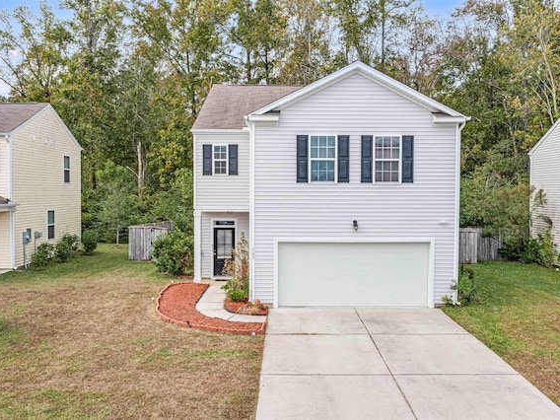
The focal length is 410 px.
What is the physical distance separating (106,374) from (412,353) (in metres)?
5.52

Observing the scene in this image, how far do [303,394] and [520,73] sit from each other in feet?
80.4

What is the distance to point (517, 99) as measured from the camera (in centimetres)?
2356

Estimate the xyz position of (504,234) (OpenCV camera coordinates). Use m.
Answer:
(10.35, 1.11, 18.54)

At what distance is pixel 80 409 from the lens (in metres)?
5.72

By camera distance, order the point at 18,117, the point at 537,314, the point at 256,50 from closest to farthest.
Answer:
the point at 537,314, the point at 18,117, the point at 256,50

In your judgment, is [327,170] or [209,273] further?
[209,273]

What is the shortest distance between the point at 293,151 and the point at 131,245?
1065 centimetres

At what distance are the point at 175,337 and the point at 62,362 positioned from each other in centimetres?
211

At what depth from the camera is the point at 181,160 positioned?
27.1 metres

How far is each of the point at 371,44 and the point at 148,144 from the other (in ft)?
59.2

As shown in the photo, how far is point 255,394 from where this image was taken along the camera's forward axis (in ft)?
20.2

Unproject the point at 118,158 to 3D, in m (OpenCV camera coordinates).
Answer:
(-12.30, -3.95, 31.19)

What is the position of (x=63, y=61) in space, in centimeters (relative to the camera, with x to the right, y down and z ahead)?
(-1578, -1082, 2987)

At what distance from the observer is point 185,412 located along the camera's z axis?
18.5ft

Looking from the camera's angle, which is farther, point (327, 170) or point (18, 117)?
point (18, 117)

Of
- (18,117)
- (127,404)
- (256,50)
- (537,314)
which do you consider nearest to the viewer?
(127,404)

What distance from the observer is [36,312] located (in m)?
10.4

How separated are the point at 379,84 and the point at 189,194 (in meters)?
11.2

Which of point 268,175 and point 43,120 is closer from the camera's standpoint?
point 268,175

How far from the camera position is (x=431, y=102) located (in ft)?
34.9

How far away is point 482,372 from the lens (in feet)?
22.7

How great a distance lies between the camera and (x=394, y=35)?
2868 centimetres
